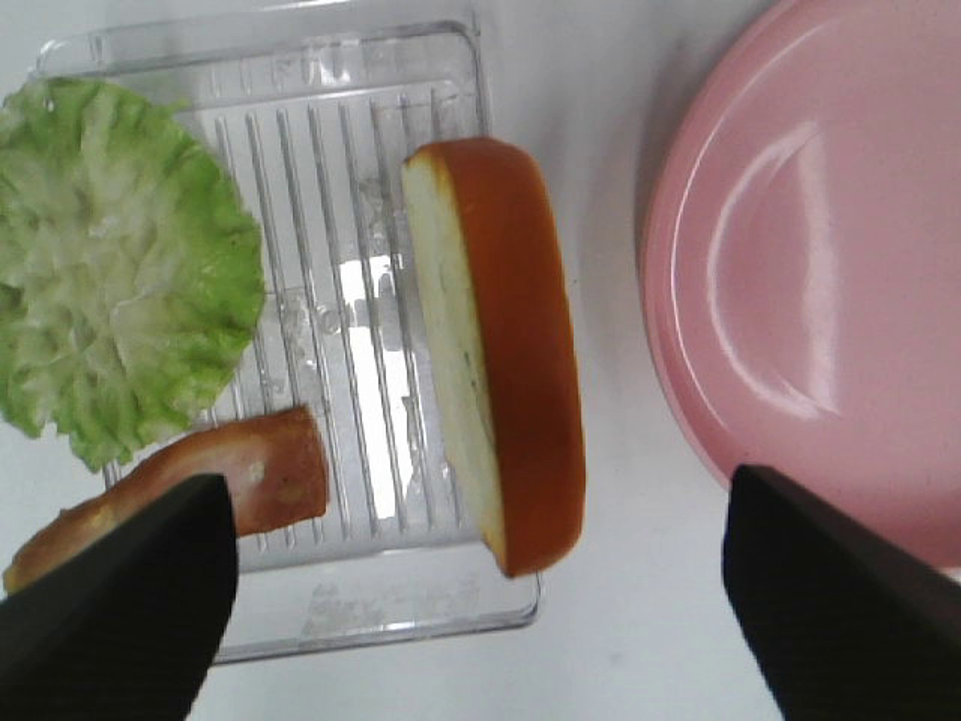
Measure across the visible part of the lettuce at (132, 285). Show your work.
Real size ≈ 11.4 cm
Edges: (132, 92), (132, 457)
Size in the image = 457 − 92 = 365 px
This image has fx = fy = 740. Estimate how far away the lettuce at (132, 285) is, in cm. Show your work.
Depth = focal length × real size / size in the image = 740 × 11.4 / 365 = 23.1 cm
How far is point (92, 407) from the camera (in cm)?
22.2
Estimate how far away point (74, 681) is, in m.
0.075
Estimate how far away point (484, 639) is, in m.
0.296
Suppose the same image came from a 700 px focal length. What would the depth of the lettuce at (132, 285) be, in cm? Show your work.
Depth = focal length × real size / size in the image = 700 × 11.4 / 365 = 21.9 cm
